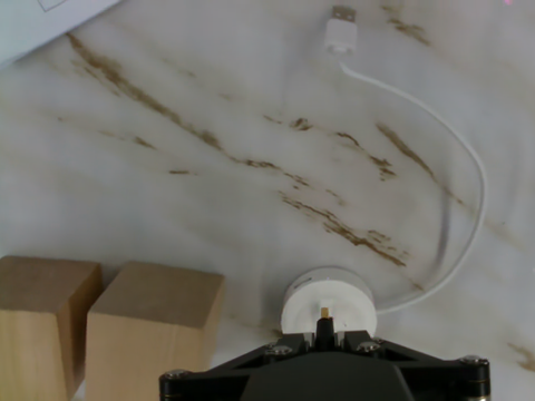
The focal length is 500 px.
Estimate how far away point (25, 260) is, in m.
0.31
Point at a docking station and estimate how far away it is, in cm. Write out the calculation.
Location: (327, 302)
Opposite edges: (284, 299), (373, 301)
Size in pixels = √((373 - 284)² + (301 - 299)²) = 89 px
Actual size ≈ 5.5 cm
Depth = focal length × actual size / size in pixels = 500 × 5.5 / 89 = 30.9 cm
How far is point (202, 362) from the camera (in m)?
0.28
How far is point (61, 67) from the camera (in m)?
0.27
